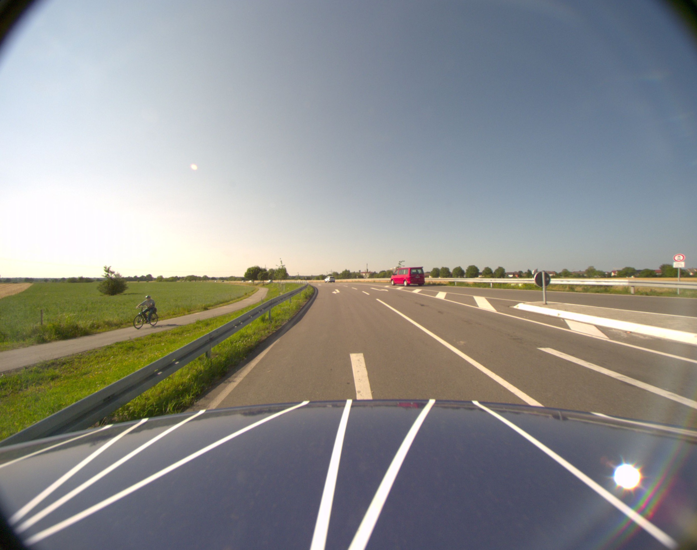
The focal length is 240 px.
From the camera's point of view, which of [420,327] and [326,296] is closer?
[420,327]

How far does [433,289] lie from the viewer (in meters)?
20.4

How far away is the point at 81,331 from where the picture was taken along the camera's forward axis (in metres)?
11.2

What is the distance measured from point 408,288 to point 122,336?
20.0 meters

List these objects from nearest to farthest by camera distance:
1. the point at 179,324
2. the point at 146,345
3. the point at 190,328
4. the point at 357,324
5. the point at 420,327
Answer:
the point at 420,327 → the point at 357,324 → the point at 146,345 → the point at 190,328 → the point at 179,324

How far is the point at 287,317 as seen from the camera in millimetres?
9593

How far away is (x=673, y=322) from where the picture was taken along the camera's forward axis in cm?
611

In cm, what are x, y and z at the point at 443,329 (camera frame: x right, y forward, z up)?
(269, 704, -148)

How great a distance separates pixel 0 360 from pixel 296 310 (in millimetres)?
9145

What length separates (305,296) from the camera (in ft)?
52.0

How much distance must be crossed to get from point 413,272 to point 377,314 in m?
14.9

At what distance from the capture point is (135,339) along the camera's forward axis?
10.2 meters

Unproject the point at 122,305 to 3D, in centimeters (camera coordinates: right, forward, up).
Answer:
(-2446, 2637, -300)

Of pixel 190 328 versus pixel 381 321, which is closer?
pixel 381 321

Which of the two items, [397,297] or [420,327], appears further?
[397,297]

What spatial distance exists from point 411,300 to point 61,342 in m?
15.8

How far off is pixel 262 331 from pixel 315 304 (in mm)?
6119

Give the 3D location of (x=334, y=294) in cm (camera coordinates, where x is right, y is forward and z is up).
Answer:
(-121, 1922, -133)

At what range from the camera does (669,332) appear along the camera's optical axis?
211 inches

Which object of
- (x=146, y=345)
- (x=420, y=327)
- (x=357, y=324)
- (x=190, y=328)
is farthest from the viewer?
(x=190, y=328)

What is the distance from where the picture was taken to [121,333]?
12.2 metres

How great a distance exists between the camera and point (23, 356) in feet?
26.2

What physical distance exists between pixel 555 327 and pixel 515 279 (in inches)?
509
